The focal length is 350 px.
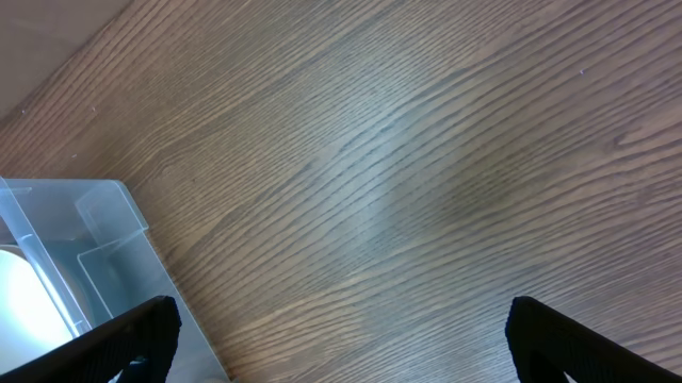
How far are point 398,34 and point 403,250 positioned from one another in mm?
204

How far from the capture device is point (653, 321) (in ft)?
0.97

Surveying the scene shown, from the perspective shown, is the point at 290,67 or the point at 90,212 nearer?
the point at 290,67

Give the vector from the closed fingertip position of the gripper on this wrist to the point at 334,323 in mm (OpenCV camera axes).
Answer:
(-4, 107, 271)

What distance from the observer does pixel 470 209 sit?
321mm

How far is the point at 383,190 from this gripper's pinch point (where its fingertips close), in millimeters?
248

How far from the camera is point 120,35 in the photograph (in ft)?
1.25

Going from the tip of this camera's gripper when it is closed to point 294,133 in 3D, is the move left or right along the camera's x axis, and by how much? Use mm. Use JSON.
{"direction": "left", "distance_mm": 44}

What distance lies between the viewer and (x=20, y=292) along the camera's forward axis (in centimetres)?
36.3

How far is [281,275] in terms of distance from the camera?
0.37 meters

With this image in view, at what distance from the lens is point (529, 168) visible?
305 mm

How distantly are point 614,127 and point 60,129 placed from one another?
0.58 m

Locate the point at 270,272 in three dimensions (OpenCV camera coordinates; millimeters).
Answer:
(-74, 90, 376)

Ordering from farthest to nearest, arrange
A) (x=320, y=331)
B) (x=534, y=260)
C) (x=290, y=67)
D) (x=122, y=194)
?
(x=122, y=194), (x=320, y=331), (x=290, y=67), (x=534, y=260)

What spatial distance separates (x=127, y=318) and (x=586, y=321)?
1.211ft

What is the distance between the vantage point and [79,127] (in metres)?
0.41

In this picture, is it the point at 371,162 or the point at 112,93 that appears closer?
the point at 371,162

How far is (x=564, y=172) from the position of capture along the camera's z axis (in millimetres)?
299

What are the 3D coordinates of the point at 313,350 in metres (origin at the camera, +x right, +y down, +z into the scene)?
(-0.026, 0.175, 0.375)

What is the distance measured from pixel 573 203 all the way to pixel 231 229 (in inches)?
13.16

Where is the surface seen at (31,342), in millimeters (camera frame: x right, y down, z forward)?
(-356, 177, 398)

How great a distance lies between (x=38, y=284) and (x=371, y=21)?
425 mm

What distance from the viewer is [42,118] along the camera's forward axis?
42.1 centimetres

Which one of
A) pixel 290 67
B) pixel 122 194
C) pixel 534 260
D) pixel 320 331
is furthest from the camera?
pixel 122 194

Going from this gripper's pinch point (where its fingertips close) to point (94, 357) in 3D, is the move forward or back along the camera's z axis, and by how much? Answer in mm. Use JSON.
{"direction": "back", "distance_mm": 30}

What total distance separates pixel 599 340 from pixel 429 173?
26.4 cm

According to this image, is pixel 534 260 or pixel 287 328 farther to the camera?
pixel 287 328
